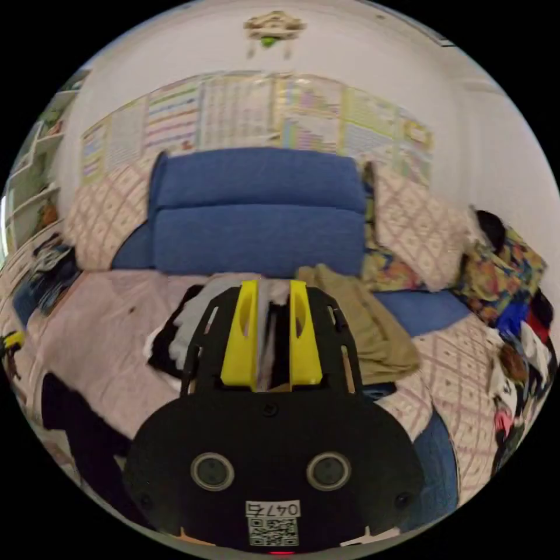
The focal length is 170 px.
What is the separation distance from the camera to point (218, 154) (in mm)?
505

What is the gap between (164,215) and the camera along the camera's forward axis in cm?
53.0
